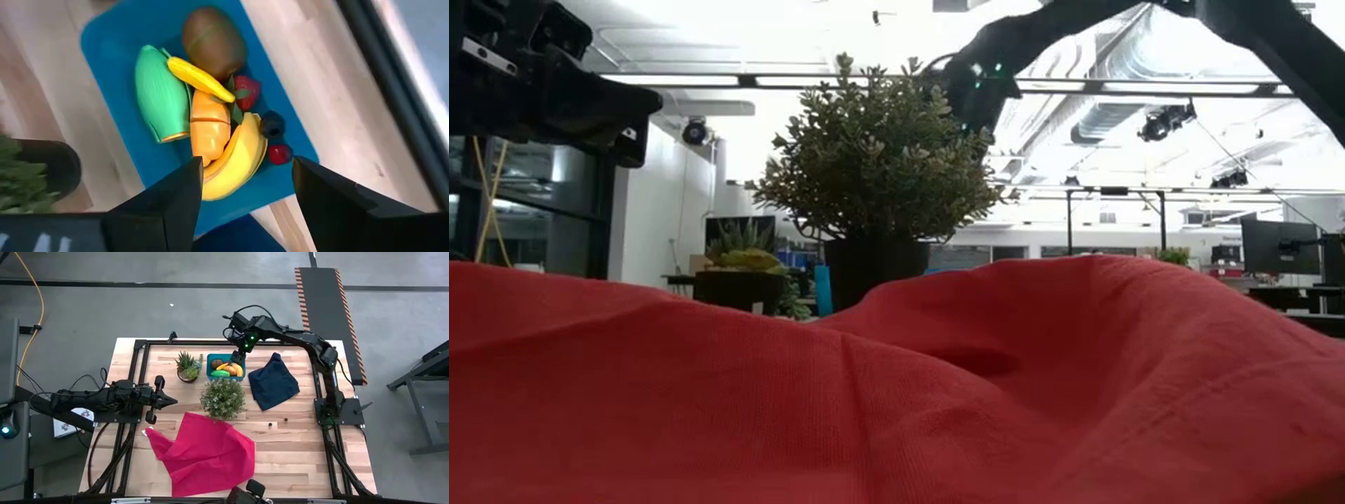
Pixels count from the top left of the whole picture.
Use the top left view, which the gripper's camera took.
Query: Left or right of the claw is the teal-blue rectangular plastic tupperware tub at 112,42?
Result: The teal-blue rectangular plastic tupperware tub at 112,42? left.
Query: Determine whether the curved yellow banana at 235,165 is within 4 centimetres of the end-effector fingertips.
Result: No.
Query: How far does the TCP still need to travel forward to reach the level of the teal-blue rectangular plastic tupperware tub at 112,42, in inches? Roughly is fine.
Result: Around 5 inches forward.
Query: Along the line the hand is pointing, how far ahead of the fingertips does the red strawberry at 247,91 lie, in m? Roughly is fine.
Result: Looks like 0.10 metres.
